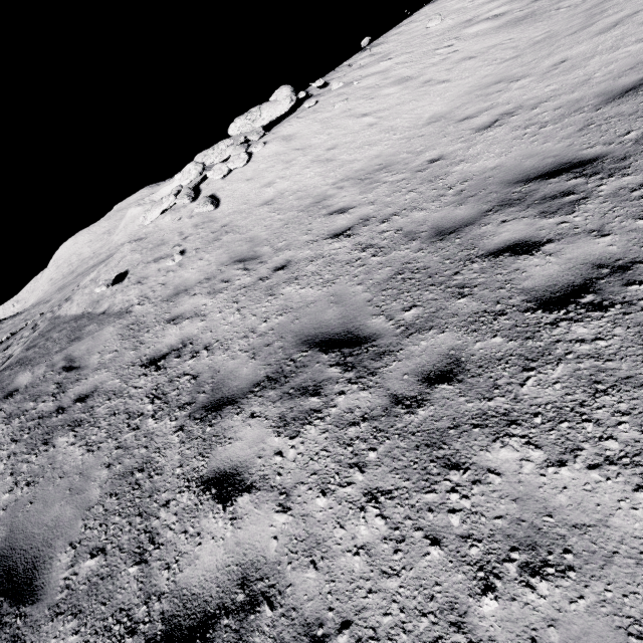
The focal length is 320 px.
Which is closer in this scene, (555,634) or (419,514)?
(555,634)

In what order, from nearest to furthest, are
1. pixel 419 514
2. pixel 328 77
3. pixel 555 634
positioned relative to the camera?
pixel 555 634
pixel 419 514
pixel 328 77

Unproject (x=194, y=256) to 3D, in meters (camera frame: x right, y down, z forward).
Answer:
(-3.40, -1.74, 8.61)

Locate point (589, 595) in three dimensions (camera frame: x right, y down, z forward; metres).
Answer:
(1.34, 1.37, 1.61)

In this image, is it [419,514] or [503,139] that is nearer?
[419,514]

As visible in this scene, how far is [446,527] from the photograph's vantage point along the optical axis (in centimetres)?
207

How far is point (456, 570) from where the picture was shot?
1901mm

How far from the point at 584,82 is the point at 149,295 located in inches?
412

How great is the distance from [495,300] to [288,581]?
307 centimetres

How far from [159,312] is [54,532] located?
14.1 ft

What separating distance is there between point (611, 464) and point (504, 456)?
560 mm

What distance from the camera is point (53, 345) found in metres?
8.08

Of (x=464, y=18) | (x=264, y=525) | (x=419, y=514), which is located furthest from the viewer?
(x=464, y=18)

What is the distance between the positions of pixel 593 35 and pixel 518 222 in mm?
7688

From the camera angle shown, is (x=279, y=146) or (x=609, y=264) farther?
(x=279, y=146)

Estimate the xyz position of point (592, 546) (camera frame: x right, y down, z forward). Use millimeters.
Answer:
(1452, 1204, 1724)

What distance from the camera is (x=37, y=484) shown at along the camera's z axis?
4.32 meters

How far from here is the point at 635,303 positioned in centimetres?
262

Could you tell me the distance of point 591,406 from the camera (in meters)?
2.20

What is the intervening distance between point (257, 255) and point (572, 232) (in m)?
5.51

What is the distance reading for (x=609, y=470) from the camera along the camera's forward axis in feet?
6.28

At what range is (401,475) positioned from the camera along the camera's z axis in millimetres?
2436

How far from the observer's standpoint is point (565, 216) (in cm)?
386
